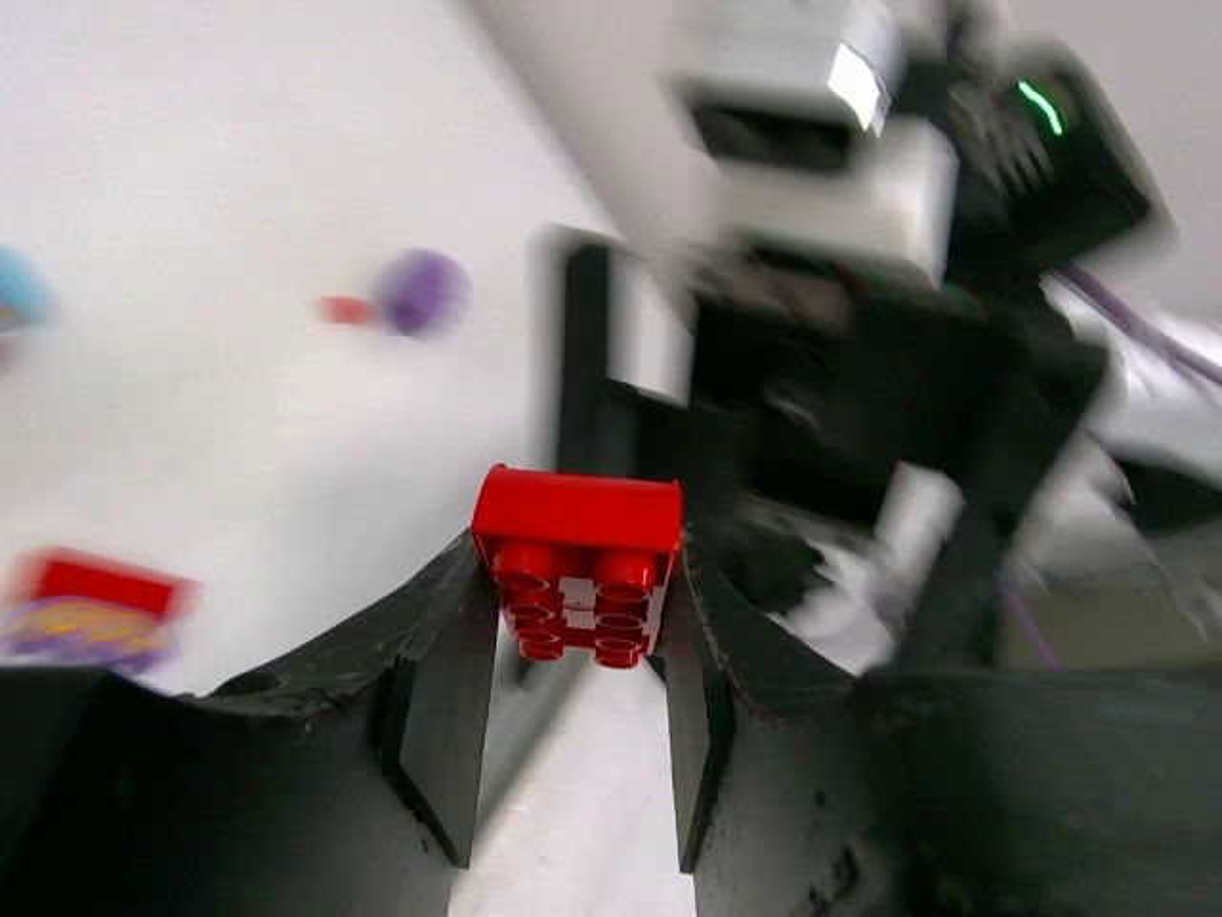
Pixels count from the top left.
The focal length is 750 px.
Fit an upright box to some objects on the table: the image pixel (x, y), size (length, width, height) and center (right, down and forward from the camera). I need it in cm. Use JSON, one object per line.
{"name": "purple bottle", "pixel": [421, 291], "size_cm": [9.9, 5.7, 3.3], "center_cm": [-13.6, -13.1, 56.6]}

